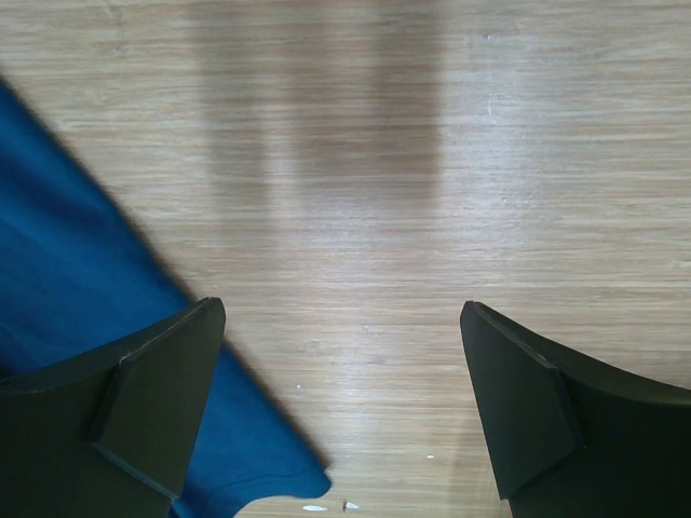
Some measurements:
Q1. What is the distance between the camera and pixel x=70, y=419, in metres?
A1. Maybe 0.068 metres.

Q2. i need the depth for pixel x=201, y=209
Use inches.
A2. About 7.5 inches.

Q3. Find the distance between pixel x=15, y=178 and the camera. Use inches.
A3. Roughly 7.3 inches from the viewpoint.

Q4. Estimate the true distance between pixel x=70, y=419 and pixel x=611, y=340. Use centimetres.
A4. My estimate is 23.6 centimetres.

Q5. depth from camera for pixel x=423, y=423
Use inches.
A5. I'd estimate 10.1 inches.

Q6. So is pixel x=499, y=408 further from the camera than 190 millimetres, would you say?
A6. no

